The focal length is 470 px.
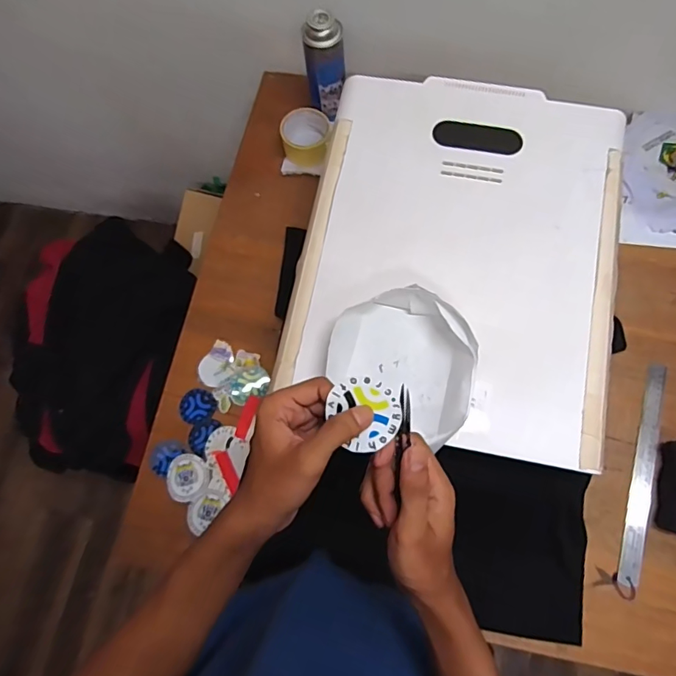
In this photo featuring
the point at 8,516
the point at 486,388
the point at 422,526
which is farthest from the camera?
the point at 8,516

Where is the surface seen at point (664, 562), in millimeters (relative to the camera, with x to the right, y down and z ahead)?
(451, 310, 624)

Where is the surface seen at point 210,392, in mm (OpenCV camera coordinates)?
(-197, 86, 747)

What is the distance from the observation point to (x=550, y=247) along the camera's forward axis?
0.60 m

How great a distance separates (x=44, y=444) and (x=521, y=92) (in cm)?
99.6

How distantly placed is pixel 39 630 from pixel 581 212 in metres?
1.74

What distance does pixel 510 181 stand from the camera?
2.071ft

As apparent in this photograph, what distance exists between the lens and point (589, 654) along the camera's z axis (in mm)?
605

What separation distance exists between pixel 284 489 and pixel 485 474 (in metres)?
0.43

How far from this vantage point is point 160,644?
0.35 metres

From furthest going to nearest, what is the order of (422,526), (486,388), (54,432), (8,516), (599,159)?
1. (8,516)
2. (54,432)
3. (599,159)
4. (486,388)
5. (422,526)

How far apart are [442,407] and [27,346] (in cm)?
81.6

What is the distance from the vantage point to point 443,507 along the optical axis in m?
0.35

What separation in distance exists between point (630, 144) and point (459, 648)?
2.827 ft

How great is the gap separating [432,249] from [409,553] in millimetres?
391

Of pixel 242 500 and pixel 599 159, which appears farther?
pixel 599 159

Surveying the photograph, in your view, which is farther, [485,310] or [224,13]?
[224,13]

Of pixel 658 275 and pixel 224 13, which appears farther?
pixel 224 13

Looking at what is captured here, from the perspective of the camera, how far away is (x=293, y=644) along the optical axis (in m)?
0.37

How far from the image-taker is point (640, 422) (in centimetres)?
68.7

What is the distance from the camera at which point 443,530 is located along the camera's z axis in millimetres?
346

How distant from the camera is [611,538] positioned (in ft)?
2.12

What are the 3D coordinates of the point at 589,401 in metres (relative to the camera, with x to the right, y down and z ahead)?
(0.299, 0.076, 0.545)
